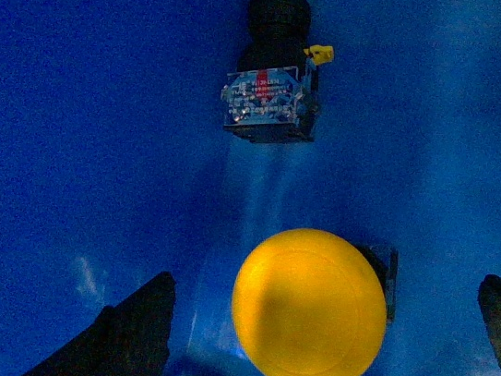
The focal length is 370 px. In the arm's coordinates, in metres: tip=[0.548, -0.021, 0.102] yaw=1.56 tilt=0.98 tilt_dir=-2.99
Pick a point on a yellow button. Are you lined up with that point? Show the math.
Yellow button: at (310, 309)
Going straight down, the gripper lands at: (321, 279)
Gap right in the picture ~ -0.002 m
Gap up in the picture ~ -0.010 m
Picture right, in the arm's axes = (cos(yaw), sin(yaw)) = (cos(1.56), sin(1.56)) = (0.011, 1.000)
Picture up, in the arm's axes = (-sin(yaw), cos(yaw)) = (-1.000, 0.011)
Move = gap right * picture right + gap up * picture up = -0.002 * (0.011, 1.000) + (-0.010) * (-1.000, 0.011) = (0.010, -0.002) m
New position = tip + move = (0.548, -0.021) + (0.010, -0.002) = (0.558, -0.023) m
Distance to move = sqrt(0.010**2 + (-0.002)**2) = 0.010 m
Lined up (within 0.02 m)? 0.010 < 0.02, so yes
